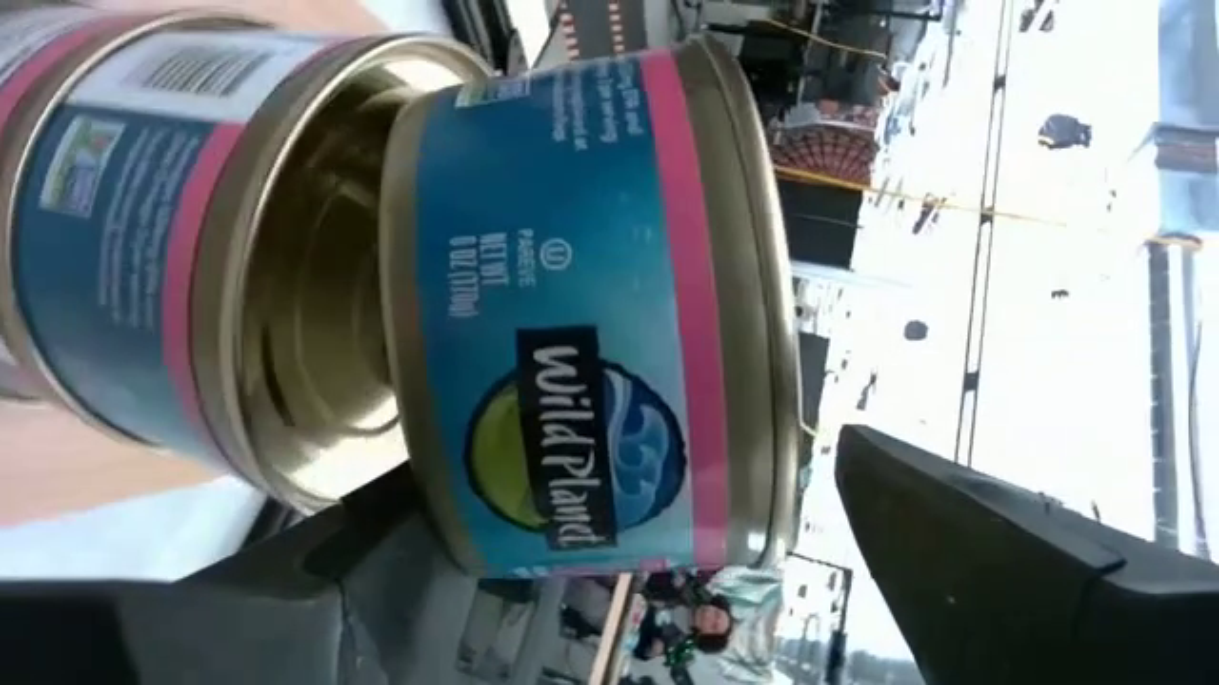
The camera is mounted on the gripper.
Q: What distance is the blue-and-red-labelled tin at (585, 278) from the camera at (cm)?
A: 6.9cm
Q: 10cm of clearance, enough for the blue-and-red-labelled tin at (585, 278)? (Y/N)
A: Y
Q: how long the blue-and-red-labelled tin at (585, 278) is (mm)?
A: 67mm
